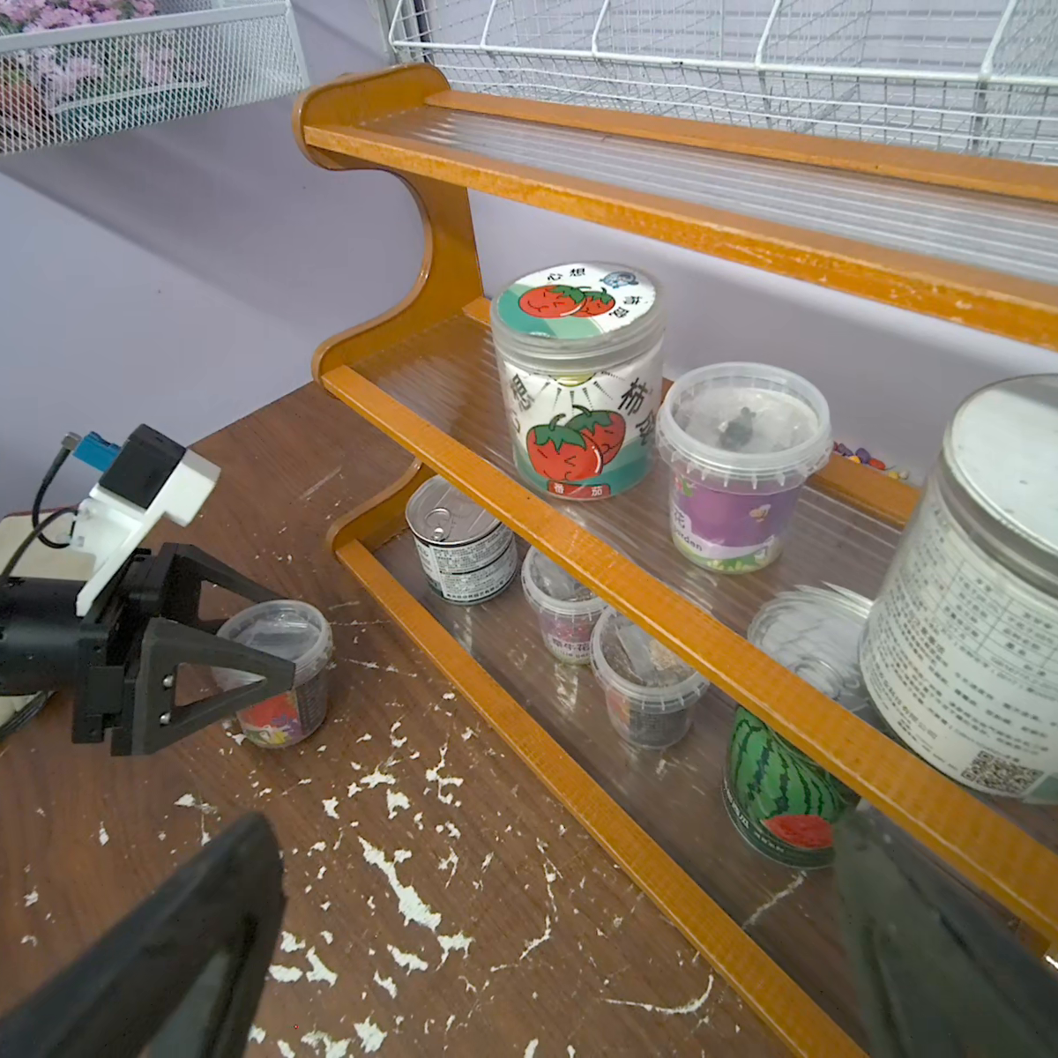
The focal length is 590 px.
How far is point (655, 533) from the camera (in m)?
0.289
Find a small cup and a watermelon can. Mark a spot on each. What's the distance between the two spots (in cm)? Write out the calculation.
Small cup: pixel (654, 689), depth ≈ 31.3 cm
Watermelon can: pixel (784, 799), depth ≈ 26.9 cm
Gap in the image plane ≈ 6.2 cm
Depth gap = 31.3 − 26.9 = 4.4 cm
Straight-line distance = √(gap in the image plane² + depth gap²) = √(6.2² + 4.4²) = 7.6 cm
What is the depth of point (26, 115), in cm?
40.0
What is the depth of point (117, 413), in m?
0.646
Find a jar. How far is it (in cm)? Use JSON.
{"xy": [577, 317], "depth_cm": 26.1}
